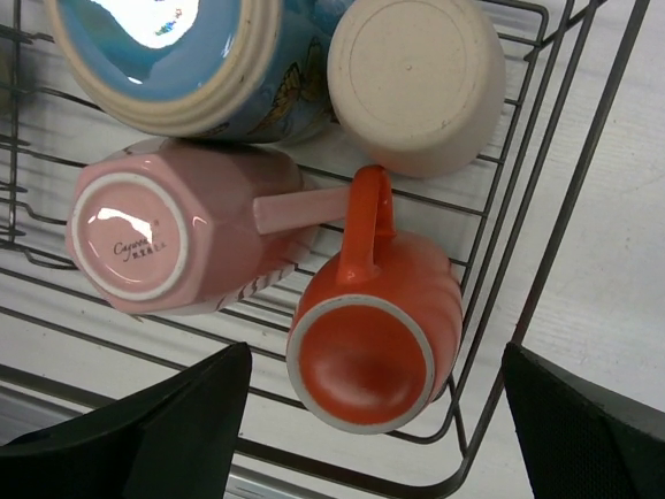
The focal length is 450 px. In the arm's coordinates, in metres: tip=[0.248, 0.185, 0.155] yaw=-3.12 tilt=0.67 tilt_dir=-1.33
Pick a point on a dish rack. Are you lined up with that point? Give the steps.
Dish rack: at (533, 46)
Going straight down, the gripper lands at: (380, 323)
Error right in the image ≈ 0.063 m
Error up in the image ≈ 0.122 m
Image right, in the arm's axes = (cos(yaw), sin(yaw)) = (cos(-3.12), sin(-3.12)) = (-1.000, -0.022)
Image up, in the arm's axes = (-sin(yaw), cos(yaw)) = (0.022, -1.000)
Move = error right * image right + error up * image up = 0.063 * (-1.000, -0.022) + 0.122 * (0.022, -1.000) = (-0.060, -0.123) m
Target = tip + move = (0.248, 0.185) + (-0.060, -0.123) = (0.188, 0.062) m
Distance to move = sqrt((-0.060)^2 + (-0.123)^2) = 0.137 m
Lined up (within 0.02 m)? 0.137 >= 0.02, so no
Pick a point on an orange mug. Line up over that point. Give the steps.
Orange mug: at (374, 336)
Going straight down, the gripper lands at: (380, 323)
Error right in the image ≈ -0.002 m
Error up in the image ≈ -0.005 m
Image right, in the arm's axes = (cos(yaw), sin(yaw)) = (cos(-3.12), sin(-3.12)) = (-1.000, -0.022)
Image up, in the arm's axes = (-sin(yaw), cos(yaw)) = (0.022, -1.000)
Move = error right * image right + error up * image up = -0.002 * (-1.000, -0.022) + (-0.005) * (0.022, -1.000) = (0.002, 0.005) m
Target = tip + move = (0.248, 0.185) + (0.002, 0.005) = (0.250, 0.190) m
Distance to move = sqrt(0.002^2 + 0.005^2) = 0.005 m
Lined up to begin with (within 0.02 m)? 0.005 < 0.02, so yes
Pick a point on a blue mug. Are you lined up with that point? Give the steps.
Blue mug: at (213, 69)
Going straight down, the gripper lands at: (380, 323)
Error right in the image ≈ -0.049 m
Error up in the image ≈ 0.084 m
Image right, in the arm's axes = (cos(yaw), sin(yaw)) = (cos(-3.12), sin(-3.12)) = (-1.000, -0.022)
Image up, in the arm's axes = (-sin(yaw), cos(yaw)) = (0.022, -1.000)
Move = error right * image right + error up * image up = -0.049 * (-1.000, -0.022) + 0.084 * (0.022, -1.000) = (0.051, -0.083) m
Target = tip + move = (0.248, 0.185) + (0.051, -0.083) = (0.299, 0.102) m
Distance to move = sqrt(0.051^2 + (-0.083)^2) = 0.097 m
Lined up (within 0.02 m)? 0.097 >= 0.02, so no
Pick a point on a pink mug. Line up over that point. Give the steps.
Pink mug: at (182, 227)
Going straight down, the gripper lands at: (380, 323)
Error right in the image ≈ -0.068 m
Error up in the image ≈ 0.035 m
Image right, in the arm's axes = (cos(yaw), sin(yaw)) = (cos(-3.12), sin(-3.12)) = (-1.000, -0.022)
Image up, in the arm's axes = (-sin(yaw), cos(yaw)) = (0.022, -1.000)
Move = error right * image right + error up * image up = -0.068 * (-1.000, -0.022) + 0.035 * (0.022, -1.000) = (0.069, -0.034) m
Target = tip + move = (0.248, 0.185) + (0.069, -0.034) = (0.317, 0.151) m
Distance to move = sqrt(0.069^2 + (-0.034)^2) = 0.077 m
Lined up to begin with (within 0.02 m)? 0.077 >= 0.02, so no
